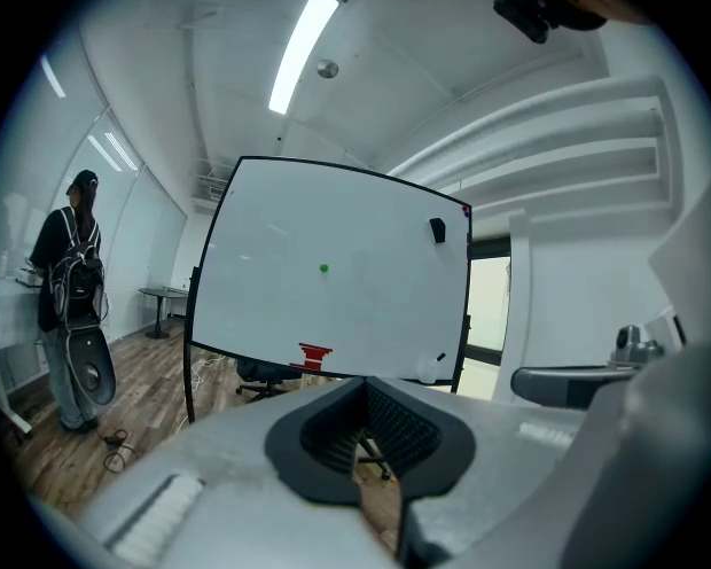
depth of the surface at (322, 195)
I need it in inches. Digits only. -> 26.6
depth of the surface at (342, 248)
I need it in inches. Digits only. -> 26.2
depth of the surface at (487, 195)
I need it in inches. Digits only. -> 32.6
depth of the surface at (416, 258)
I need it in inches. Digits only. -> 27.6
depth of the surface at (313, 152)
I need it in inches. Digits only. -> 79.2
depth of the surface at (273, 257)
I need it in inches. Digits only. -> 24.7
